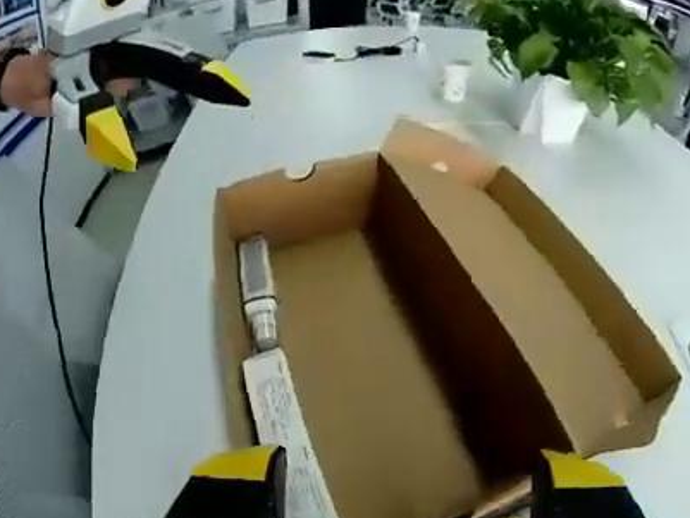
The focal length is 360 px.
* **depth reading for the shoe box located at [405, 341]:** 0.280 metres
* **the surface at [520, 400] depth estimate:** 0.174 metres
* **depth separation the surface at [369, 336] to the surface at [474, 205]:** 0.052 metres
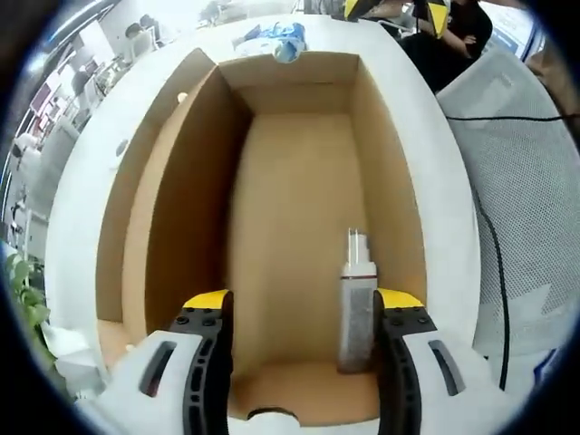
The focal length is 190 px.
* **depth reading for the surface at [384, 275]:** 0.132 metres
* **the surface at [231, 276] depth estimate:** 0.161 metres
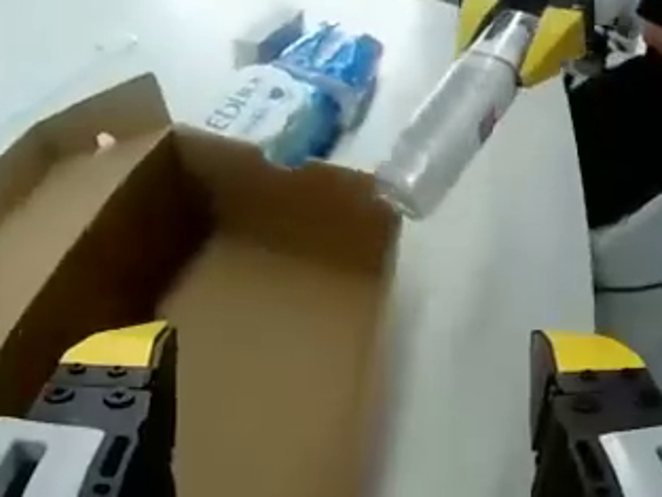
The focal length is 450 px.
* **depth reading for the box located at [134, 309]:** 0.266 metres
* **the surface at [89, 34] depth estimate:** 0.493 metres
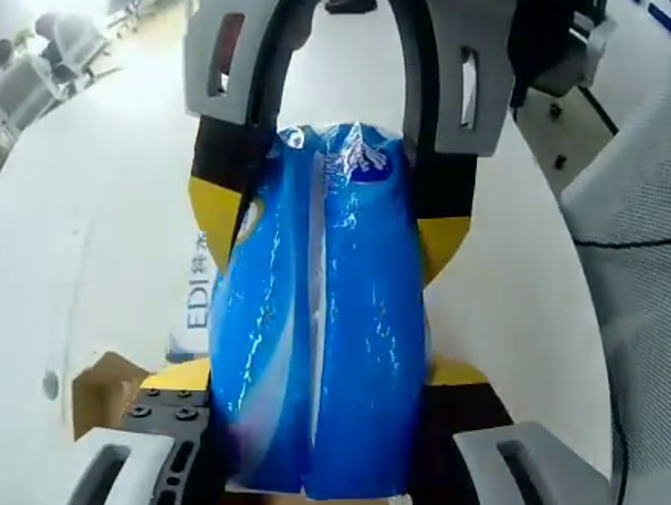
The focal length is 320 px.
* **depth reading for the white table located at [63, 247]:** 0.347 metres
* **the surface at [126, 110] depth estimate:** 0.464 metres
